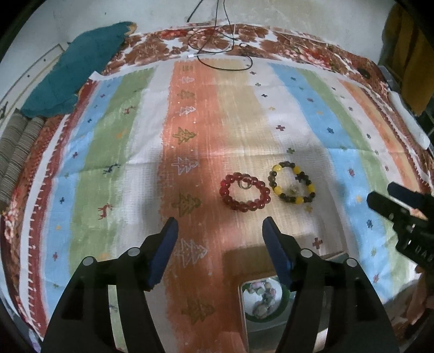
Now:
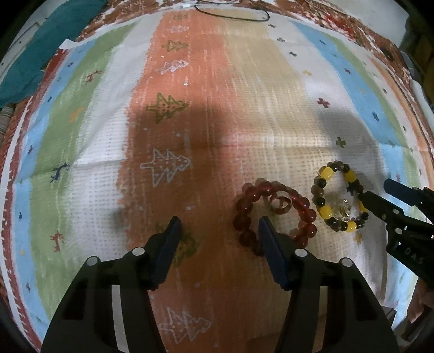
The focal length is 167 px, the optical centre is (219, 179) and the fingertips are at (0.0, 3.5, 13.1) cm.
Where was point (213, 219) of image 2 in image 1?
[209, 191]
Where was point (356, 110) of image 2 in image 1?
[310, 128]
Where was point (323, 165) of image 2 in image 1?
[275, 164]
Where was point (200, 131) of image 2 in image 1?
[203, 148]
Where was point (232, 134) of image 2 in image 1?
[220, 149]
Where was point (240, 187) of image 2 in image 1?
[224, 176]
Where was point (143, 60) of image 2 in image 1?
[166, 104]
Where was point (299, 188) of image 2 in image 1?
[259, 177]
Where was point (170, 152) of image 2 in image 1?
[187, 159]
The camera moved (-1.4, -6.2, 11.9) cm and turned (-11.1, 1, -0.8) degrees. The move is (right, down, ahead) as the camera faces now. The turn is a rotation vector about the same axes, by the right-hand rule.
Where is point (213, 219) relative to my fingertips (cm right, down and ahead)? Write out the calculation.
Same point in image 1: (209, 191)
Lens distortion: small
Without the rotation = (209, 191) rotated by (11.1, -1, 0.8) degrees = (206, 158)
Disparity in y = 158 - 219 = -61 px
Pixels from centre = 158 - 179 = -21 px
Depth = (focal length · move down - pixels from centre · move ahead) / disparity = (167 · (-6.2) - (-21) · 11.9) / (-61) = (-1035.4 - (-249.9)) / (-61) = -785.5 / (-61) = 12.9 cm
Right of the camera = (x - centre x) · depth / focal length = (213 - 219) · 12.9 / 167 = -0.5 cm
Down from the camera = (y - centre y) · depth / focal length = (219 - 179) · 12.9 / 167 = 3.1 cm
From the fingertips = (right, down, depth) - fingertips = (-0.5, 3.1, 12.9) - (0.0, 3.5, 13.1) = (-0.5, -0.4, -0.2) cm
Between the fingers? yes
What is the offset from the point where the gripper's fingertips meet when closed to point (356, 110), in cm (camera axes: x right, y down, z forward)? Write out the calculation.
Same point in image 1: (310, 128)
Lens distortion: too large to triangulate
Depth by eye ≈ 17.5 cm
Right of the camera ≈ 20.8 cm
Down from the camera ≈ -10.5 cm
From the fingertips = (right, down, depth) - fingertips = (20.8, -10.5, 17.5) - (0.0, 3.5, 13.1) = (20.8, -14.0, 4.4) cm
Between the fingers? no
